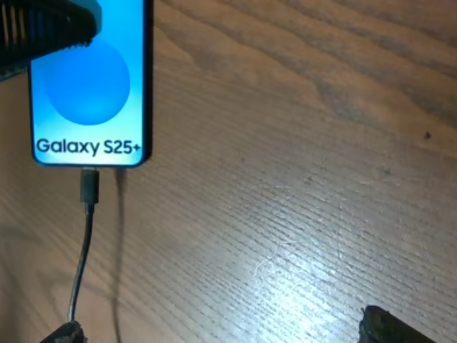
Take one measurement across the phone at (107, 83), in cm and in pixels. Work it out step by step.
Actual size ≈ 8.3 cm
Endpoints: (30, 83), (151, 83)
Size in the image = 151 − 30 = 121 px
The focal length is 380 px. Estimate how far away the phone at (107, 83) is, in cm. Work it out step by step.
Depth = focal length × actual size ÷ size in the image = 380 × 8.3 ÷ 121 = 26.1 cm
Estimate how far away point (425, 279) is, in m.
0.178
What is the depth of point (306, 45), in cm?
19.3
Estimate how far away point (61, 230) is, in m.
0.314
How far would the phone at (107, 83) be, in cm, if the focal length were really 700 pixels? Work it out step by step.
Depth = focal length × actual size ÷ size in the image = 700 × 8.3 ÷ 121 = 48.0 cm
